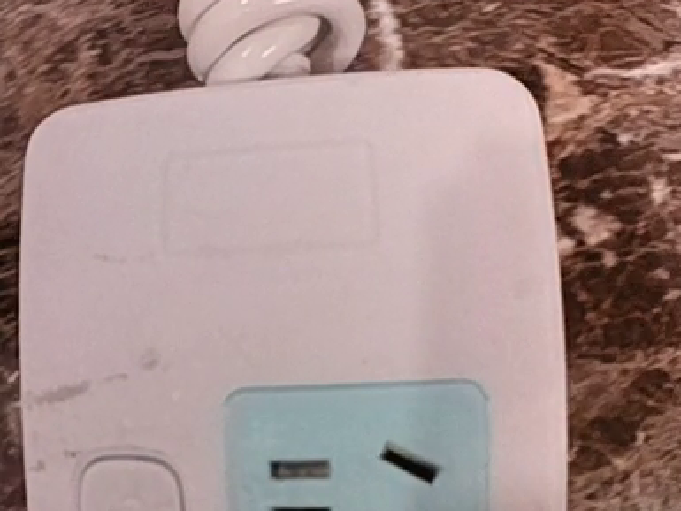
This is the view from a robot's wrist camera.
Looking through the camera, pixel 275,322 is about 3.0 in away.
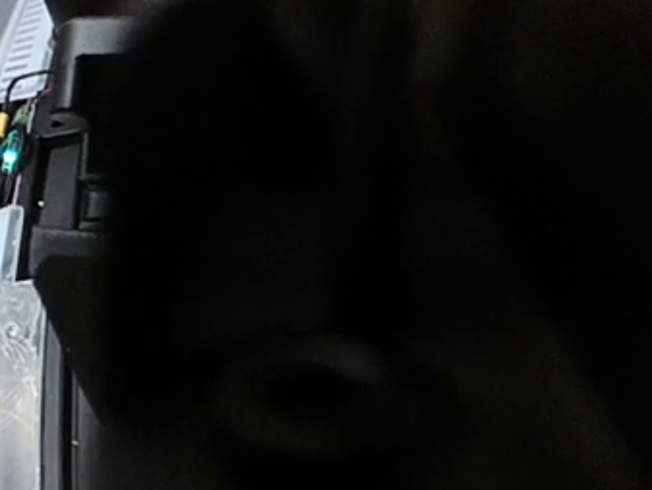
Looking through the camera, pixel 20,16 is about 18.0 in away.
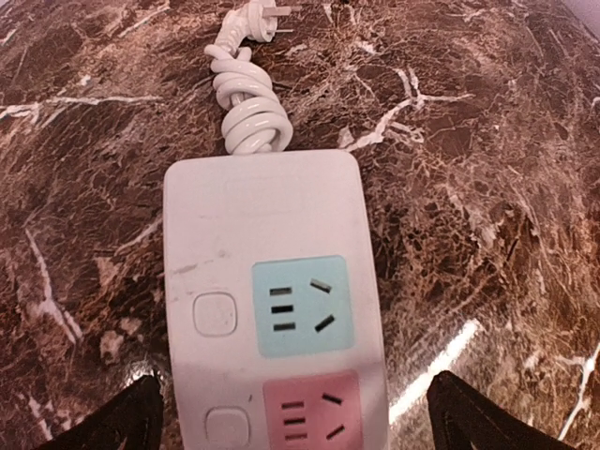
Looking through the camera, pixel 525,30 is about 8.5 in away.
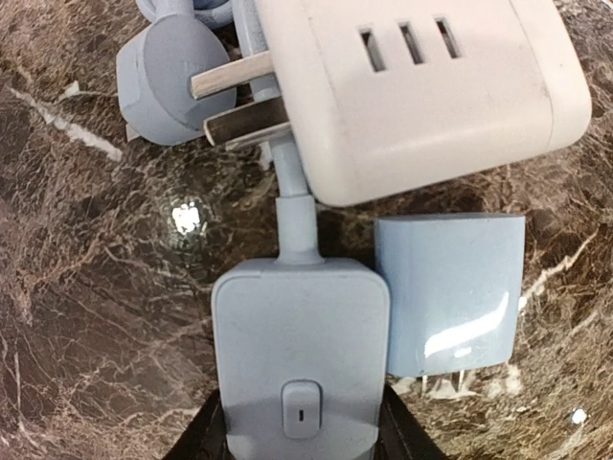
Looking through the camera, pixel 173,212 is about 4.1 in away.
